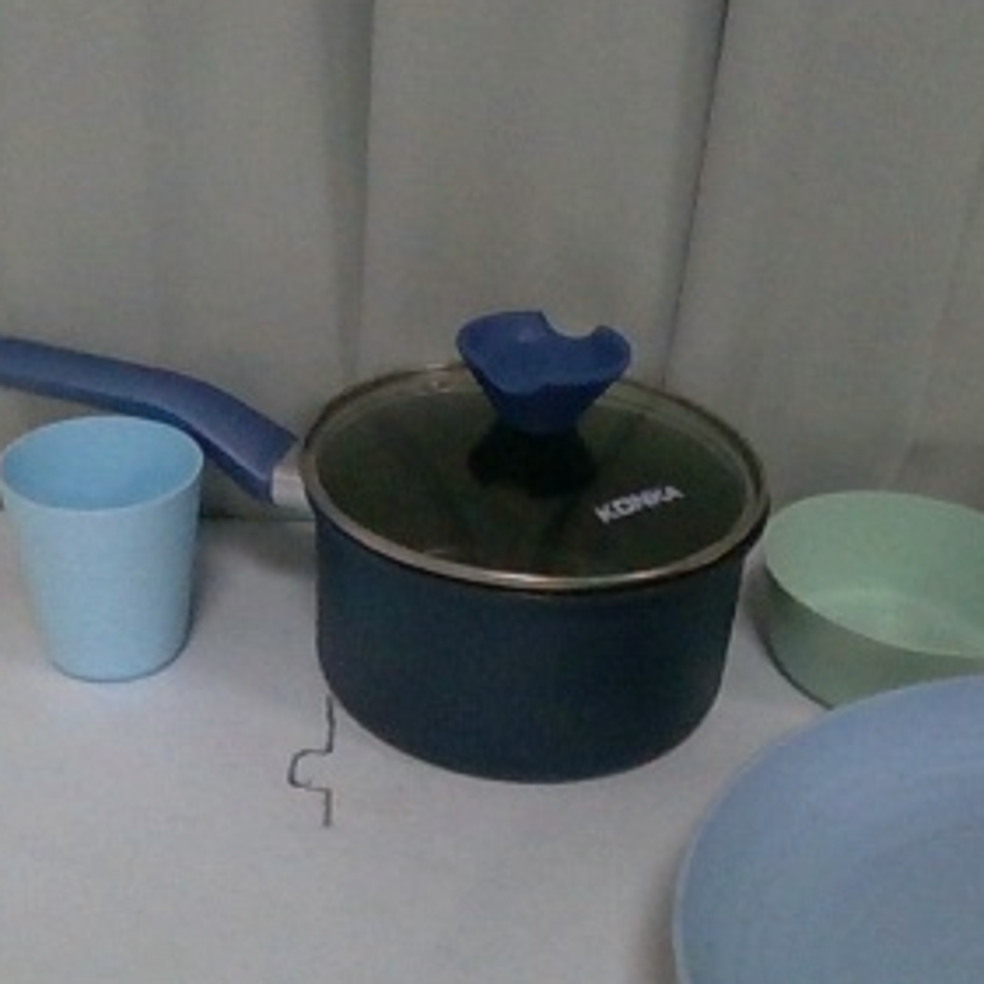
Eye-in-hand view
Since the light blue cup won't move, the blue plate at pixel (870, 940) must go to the left in the image to meet it.
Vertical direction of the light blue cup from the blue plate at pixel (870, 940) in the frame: up
